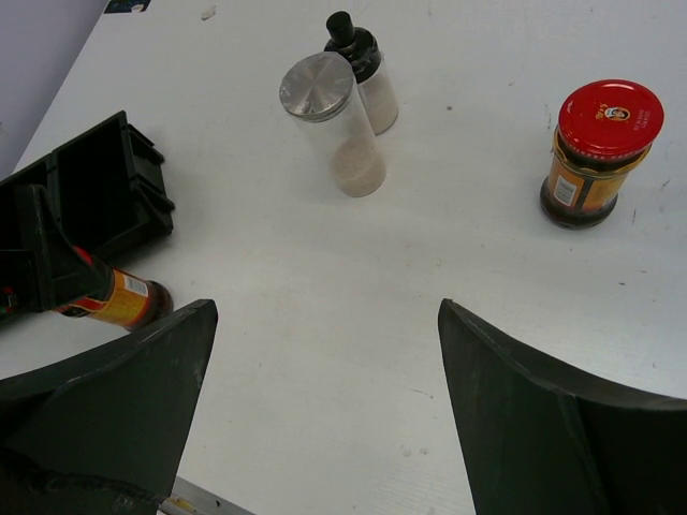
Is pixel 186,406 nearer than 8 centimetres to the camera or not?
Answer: No
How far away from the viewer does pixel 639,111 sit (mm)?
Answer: Around 292 millimetres.
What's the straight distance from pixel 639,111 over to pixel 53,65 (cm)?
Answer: ~93.1 centimetres
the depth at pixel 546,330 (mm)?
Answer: Looks like 385 millimetres.
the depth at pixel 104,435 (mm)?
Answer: Around 83 millimetres.
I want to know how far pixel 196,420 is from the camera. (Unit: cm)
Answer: It's 45.7 centimetres away.
